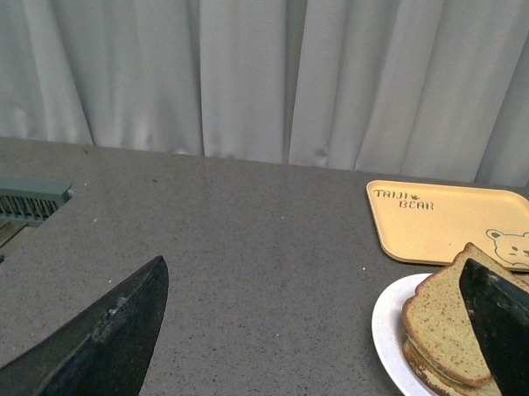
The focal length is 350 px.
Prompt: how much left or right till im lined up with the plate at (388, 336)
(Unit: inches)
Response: Close to 4.2 in right.

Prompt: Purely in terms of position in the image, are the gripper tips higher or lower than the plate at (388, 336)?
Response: The gripper tips are higher in the image.

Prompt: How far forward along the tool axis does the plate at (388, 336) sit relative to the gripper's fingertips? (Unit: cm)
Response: 17.3 cm from the fingertips.

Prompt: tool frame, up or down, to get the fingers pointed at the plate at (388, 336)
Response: Move down.

